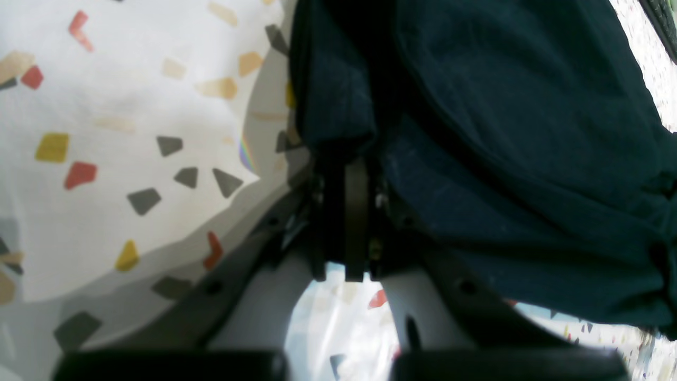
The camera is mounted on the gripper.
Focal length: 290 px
- lens-to-point at x=442, y=175 distance: 5.7 inches
- the point at x=44, y=46 depth: 3.0 inches
- Euclidean distance the point at x=442, y=175 to the point at x=63, y=90: 5.7 inches
- estimated 3D distance, the point at x=521, y=242 to the point at x=259, y=87: 6.4 inches
- viewer distance to the point at x=259, y=87: 4.1 inches
- the point at x=225, y=28 z distance from camera: 3.9 inches
- foreground pick, the point at x=60, y=333 vs the point at x=521, y=242: the point at x=60, y=333
- viewer distance to the point at x=63, y=90: 3.1 inches
